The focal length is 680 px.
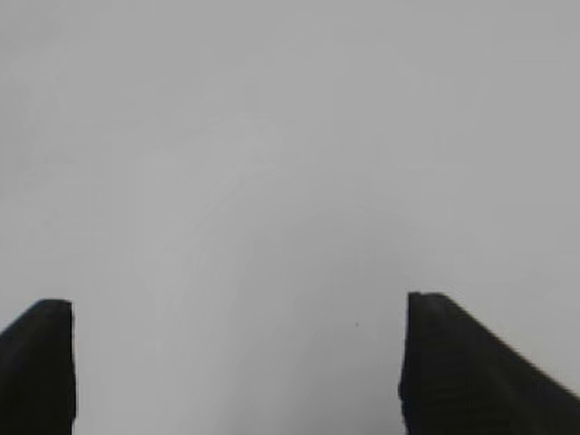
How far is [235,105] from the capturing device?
0.47 m

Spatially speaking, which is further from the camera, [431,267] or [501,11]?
[501,11]

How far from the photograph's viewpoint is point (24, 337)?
9.8cm

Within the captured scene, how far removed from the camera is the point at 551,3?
1.788 feet

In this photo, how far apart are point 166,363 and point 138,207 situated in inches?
4.15

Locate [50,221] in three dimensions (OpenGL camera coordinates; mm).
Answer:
(-148, -3, -412)

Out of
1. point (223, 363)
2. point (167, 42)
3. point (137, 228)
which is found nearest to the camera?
point (223, 363)

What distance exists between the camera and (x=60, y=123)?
0.46 m

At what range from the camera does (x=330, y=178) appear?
44.0 centimetres

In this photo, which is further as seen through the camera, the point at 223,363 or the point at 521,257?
the point at 521,257

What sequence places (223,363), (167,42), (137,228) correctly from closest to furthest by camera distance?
1. (223,363)
2. (137,228)
3. (167,42)

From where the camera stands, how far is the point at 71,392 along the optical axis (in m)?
0.12

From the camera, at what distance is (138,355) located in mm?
368

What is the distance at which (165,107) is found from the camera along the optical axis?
18.44 inches

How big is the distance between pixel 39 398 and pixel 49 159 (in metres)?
0.37

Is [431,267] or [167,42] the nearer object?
[431,267]

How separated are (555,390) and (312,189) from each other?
0.35 meters

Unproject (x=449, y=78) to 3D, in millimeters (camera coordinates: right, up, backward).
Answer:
(114, 100, -495)

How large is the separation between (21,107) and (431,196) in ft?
0.94

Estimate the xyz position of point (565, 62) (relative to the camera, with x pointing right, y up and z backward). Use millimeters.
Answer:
(200, 113, -509)

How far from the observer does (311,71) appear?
0.49 meters

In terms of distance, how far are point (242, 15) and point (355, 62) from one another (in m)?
0.10

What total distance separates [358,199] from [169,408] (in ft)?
0.57
